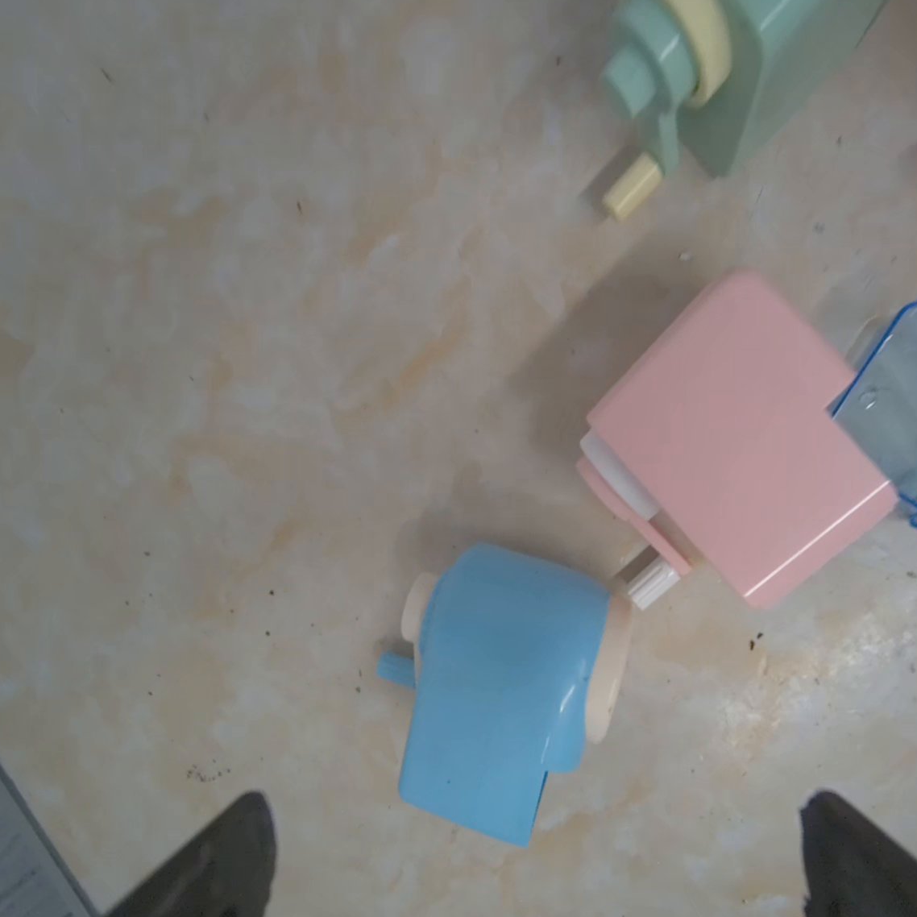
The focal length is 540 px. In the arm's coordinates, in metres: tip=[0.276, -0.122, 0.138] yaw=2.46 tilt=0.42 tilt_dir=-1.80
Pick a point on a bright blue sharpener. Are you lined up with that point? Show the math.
Bright blue sharpener: pixel (499, 685)
Spot straight below the gripper: (571, 642)
Error right in the picture ~ -0.021 m
Error up in the picture ~ -0.012 m
Picture right, in the arm's axes = (cos(yaw), sin(yaw)) = (cos(2.46), sin(2.46)) = (-0.777, 0.630)
Picture up, in the arm's axes = (-sin(yaw), cos(yaw)) = (-0.630, -0.777)
Move = error right * picture right + error up * picture up = -0.021 * (-0.777, 0.630) + (-0.012) * (-0.630, -0.777) = (0.024, -0.004) m
Goal = tip + move = (0.276, -0.122) + (0.024, -0.004) = (0.300, -0.126) m
Length of the move = sqrt(0.024**2 + (-0.004)**2) = 0.024 m
Lined up (within 0.02 m)? 0.024 >= 0.02, so no
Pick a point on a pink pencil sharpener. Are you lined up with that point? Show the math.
Pink pencil sharpener: pixel (733, 434)
Spot straight below the gripper: (571, 642)
Error right in the picture ~ 0.046 m
Error up in the picture ~ 0.062 m
Picture right, in the arm's axes = (cos(yaw), sin(yaw)) = (cos(2.46), sin(2.46)) = (-0.777, 0.630)
Picture up, in the arm's axes = (-sin(yaw), cos(yaw)) = (-0.630, -0.777)
Move = error right * picture right + error up * picture up = 0.046 * (-0.777, 0.630) + 0.062 * (-0.630, -0.777) = (-0.075, -0.019) m
Goal = tip + move = (0.276, -0.122) + (-0.075, -0.019) = (0.201, -0.141) m
Length of the move = sqrt((-0.075)**2 + (-0.019)**2) = 0.077 m
Lined up (within 0.02 m)? 0.077 >= 0.02, so no
